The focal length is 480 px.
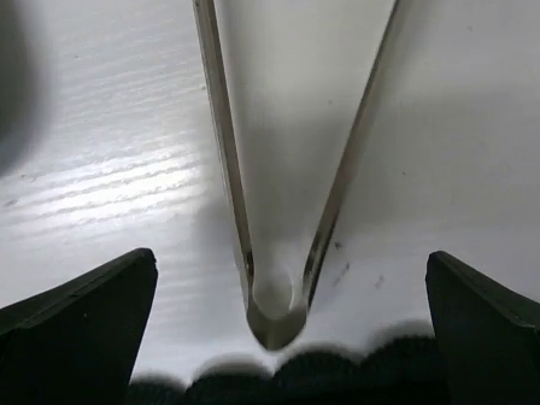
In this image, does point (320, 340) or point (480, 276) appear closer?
point (480, 276)

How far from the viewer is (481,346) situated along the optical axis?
98mm

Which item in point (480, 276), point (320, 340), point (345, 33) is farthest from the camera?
point (320, 340)

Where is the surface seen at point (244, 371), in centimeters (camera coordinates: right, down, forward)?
(-1.0, 6.7, 18.9)

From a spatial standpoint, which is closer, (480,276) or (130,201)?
(480,276)

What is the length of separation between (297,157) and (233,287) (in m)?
0.06

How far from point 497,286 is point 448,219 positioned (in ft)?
0.22

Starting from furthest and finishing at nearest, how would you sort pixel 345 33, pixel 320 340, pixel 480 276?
1. pixel 320 340
2. pixel 345 33
3. pixel 480 276

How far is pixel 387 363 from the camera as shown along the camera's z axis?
0.18 m

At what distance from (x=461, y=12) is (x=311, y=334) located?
130 millimetres

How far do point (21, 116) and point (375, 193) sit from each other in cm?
13.4

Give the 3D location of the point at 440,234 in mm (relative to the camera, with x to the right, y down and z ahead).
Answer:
(64, 12, 172)

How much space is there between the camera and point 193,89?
0.17m

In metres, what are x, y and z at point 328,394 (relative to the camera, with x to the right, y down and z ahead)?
(0.023, 0.076, 0.184)

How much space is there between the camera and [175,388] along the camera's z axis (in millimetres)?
193

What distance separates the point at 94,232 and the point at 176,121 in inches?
2.12

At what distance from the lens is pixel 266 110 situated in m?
0.17

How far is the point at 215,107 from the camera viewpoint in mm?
173

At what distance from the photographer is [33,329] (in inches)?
3.43

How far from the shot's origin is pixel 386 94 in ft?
0.55

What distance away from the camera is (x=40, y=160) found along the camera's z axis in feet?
0.60

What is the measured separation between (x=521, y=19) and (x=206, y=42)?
0.11 metres
